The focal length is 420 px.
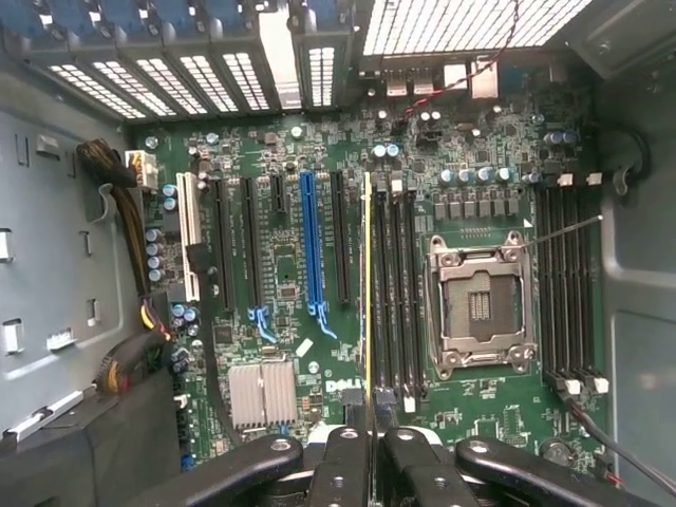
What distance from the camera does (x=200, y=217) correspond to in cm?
29.1

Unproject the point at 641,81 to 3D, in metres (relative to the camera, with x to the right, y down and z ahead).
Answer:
(0.186, -0.108, 0.251)

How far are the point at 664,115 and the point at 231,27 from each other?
0.811 ft

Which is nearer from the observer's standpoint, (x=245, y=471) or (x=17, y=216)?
(x=245, y=471)

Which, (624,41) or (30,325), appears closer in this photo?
(30,325)

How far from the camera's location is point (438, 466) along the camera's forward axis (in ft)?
0.298

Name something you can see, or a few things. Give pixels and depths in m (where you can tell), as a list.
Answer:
- green motherboard (276, 265): 0.295 m
- ram (367, 275)

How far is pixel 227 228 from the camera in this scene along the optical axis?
0.288m

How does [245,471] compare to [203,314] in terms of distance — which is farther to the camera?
[203,314]

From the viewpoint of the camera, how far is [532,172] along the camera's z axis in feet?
0.960

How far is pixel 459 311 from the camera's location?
29.6 centimetres

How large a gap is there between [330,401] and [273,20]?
0.240 metres

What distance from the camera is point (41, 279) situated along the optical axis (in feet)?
0.637

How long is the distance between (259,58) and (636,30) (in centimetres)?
19.0

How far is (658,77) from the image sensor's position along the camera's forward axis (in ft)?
0.783

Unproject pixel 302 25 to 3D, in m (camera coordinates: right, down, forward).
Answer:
(-0.015, -0.102, 0.181)

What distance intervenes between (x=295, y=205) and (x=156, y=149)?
0.341 feet

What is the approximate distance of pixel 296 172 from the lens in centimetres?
29.2
